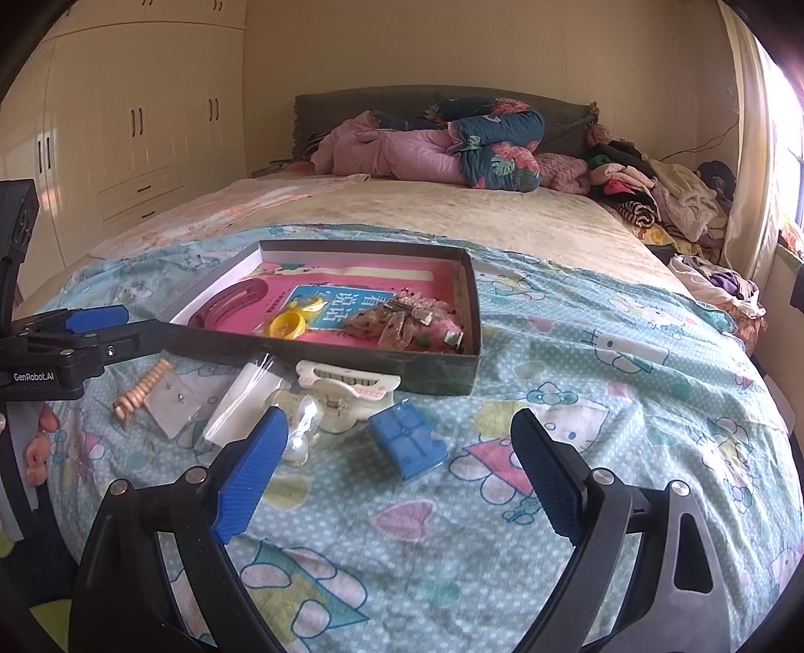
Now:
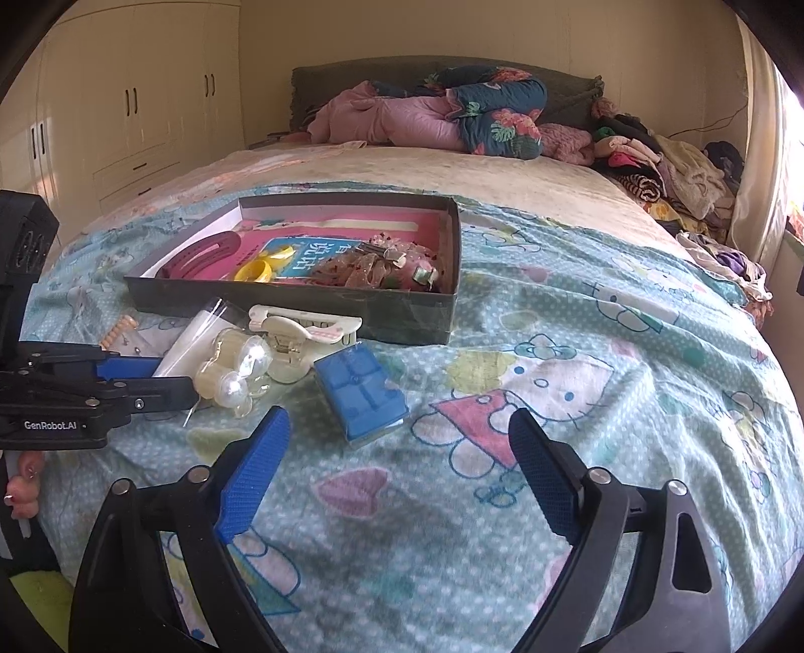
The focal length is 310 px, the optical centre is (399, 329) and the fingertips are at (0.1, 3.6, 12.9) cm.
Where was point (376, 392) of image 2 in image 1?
[424, 443]
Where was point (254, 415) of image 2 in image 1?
[311, 462]
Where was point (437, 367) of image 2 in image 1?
[466, 417]
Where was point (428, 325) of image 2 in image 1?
[456, 380]
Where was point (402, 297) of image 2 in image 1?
[436, 358]
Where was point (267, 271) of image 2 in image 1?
[302, 324]
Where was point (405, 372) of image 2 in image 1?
[440, 422]
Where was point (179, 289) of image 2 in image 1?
[217, 338]
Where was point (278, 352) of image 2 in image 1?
[328, 407]
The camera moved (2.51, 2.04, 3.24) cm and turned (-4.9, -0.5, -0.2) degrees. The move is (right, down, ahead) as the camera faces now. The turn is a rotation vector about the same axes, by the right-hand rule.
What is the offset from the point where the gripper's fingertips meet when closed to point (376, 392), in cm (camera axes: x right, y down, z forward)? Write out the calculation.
Match in image 1: (424, 443)
Lens distortion: small
Without the rotation = (424, 443) rotated by (4.9, 0.5, 0.2) degrees = (426, 414)
Parallax in x = 426 - 376 = 50 px
Pixels from centre = 426 - 399 = 27 px
Depth = (focal length · move right - pixels from centre · move ahead) / parallax = (310 · 2.51 - 27 · 3.24) / 50 = (778.1 - 87.48) / 50 = 690.62 / 50 = 13.8 cm
Right of the camera = (x - centre x) · depth / focal length = (376 - 399) · 13.8 / 310 = -1.0 cm
Down from the camera = (y - centre y) · depth / focal length = (392 - 329) · 13.8 / 310 = 2.8 cm
Offset = (right, down, depth) - fingertips = (-1.0, 2.8, 13.8) - (0.1, 3.6, 12.9) = (-1.1, -0.8, 0.9) cm
Would closing now pinch that exact spot? maybe
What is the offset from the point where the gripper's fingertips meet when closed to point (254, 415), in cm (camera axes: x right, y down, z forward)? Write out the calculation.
Match in image 1: (311, 462)
Lens distortion: too large to triangulate
Depth ≈ 14.7 cm
Right of the camera ≈ -7.7 cm
Down from the camera ≈ 4.5 cm
Offset = (right, down, depth) - fingertips = (-7.7, 4.5, 14.7) - (0.1, 3.6, 12.9) = (-7.8, 0.9, 1.8) cm
Would closing now pinch that exact spot? no
